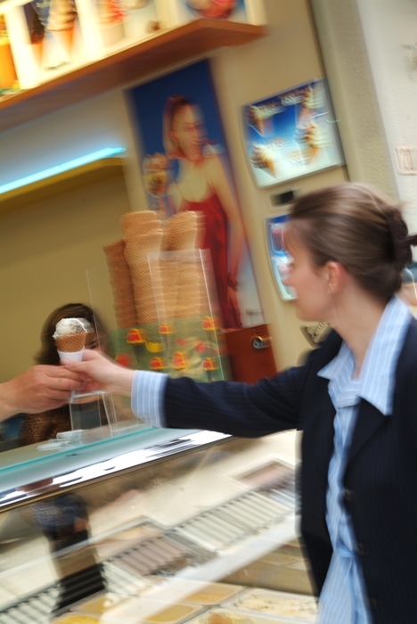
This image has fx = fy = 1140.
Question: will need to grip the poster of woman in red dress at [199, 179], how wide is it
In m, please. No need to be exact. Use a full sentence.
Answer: The poster of woman in red dress at [199, 179] measures 0.33 m across.

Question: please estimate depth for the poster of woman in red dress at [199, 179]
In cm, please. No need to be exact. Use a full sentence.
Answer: The distance from the camera to the poster of woman in red dress at [199, 179] is 464 cm.

